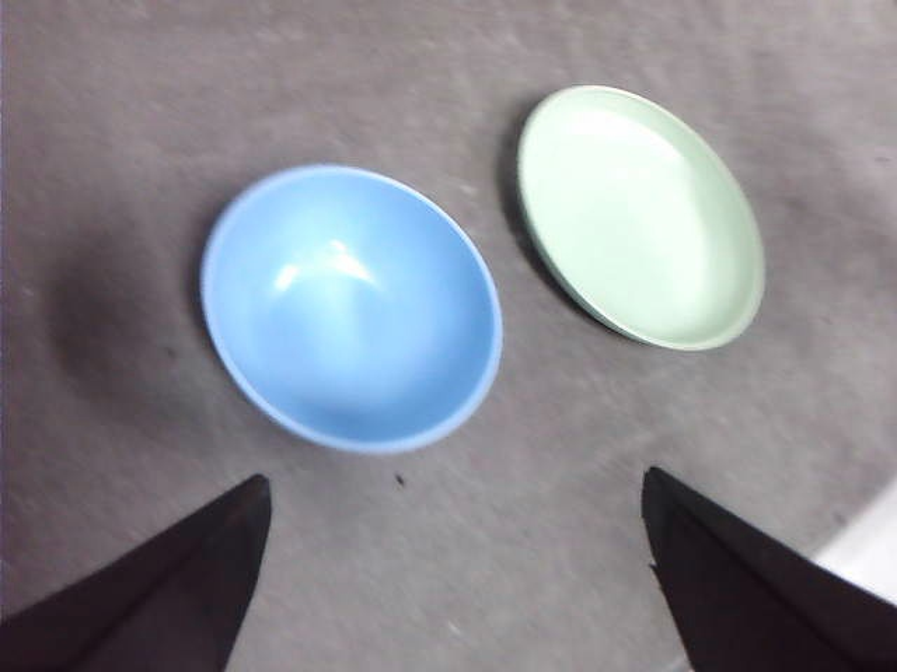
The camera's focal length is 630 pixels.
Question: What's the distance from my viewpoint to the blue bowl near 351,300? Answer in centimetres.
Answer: From where the picture was taken, the blue bowl near 351,300 is about 33.8 cm away.

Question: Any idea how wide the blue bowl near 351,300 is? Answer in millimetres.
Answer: The estimated width of the blue bowl near 351,300 is 144 mm.

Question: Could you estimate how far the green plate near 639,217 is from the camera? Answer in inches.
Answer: From the viewpoint of this photo, the green plate near 639,217 is 18.3 in away.

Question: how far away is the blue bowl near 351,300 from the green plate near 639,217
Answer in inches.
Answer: The distance separating the green plate near 639,217 and the blue bowl near 351,300 is roughly 9.3 in.

